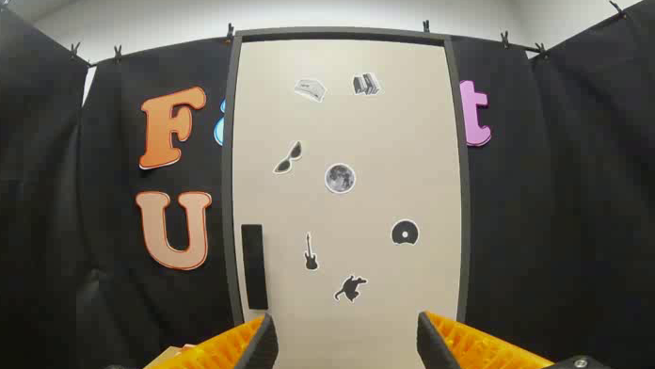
From the camera, how far is the narrow black vertical handle at pixel column 254, row 266? Answer in inches. Leave out the unit.
15.0
Depth to the surface at column 223, row 12, please. Answer in inches. Leave out the unit.
49.8
Need the farther of the surface at column 598, row 275 and the tall shoe cabinet at pixel column 344, row 216 from the camera.
surface at column 598, row 275
Of the two, the surface at column 483, row 94 and the surface at column 283, row 292, which is closest to the camera?
surface at column 283, row 292
Of the surface at column 489, row 25 and the surface at column 151, row 298, which has the smaller depth?
surface at column 151, row 298
Find the depth of the surface at column 207, row 270. Answer in inches. Leave out the unit.
38.6
